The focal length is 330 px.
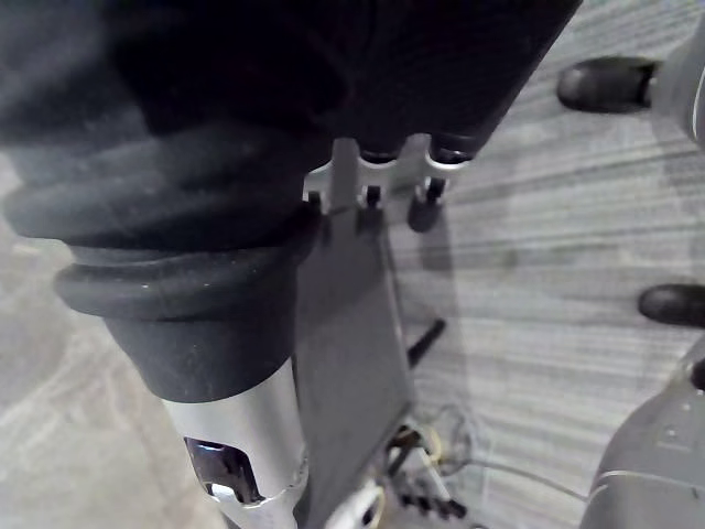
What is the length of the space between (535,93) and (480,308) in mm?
406

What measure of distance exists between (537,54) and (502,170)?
57.9 centimetres

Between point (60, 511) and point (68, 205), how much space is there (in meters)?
0.329

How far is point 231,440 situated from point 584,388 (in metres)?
0.783

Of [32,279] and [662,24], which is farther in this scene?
[662,24]

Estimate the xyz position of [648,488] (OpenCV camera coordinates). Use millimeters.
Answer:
(208, 147, 219)

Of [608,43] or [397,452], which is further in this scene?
[397,452]

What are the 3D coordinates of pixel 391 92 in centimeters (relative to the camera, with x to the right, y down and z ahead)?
(0.9, -3.7, 6.7)

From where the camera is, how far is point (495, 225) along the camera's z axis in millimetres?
622

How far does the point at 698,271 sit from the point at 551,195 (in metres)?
0.233

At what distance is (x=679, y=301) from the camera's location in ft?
1.626

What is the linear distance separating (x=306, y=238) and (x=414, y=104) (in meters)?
0.038

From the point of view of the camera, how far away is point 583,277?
570 millimetres

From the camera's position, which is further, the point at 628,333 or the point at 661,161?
the point at 628,333

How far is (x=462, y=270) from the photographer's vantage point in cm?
70.2

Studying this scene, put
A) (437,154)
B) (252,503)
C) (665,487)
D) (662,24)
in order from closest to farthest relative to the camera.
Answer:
1. (252,503)
2. (437,154)
3. (665,487)
4. (662,24)

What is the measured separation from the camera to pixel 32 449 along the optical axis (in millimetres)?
233

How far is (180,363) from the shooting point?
6.4 centimetres

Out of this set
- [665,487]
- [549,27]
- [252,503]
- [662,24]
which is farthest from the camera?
[662,24]

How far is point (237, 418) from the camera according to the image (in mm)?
73

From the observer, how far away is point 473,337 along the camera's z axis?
75.2 centimetres

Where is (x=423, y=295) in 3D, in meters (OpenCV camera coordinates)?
(0.188, 0.049, 0.788)

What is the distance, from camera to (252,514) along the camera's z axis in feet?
0.273
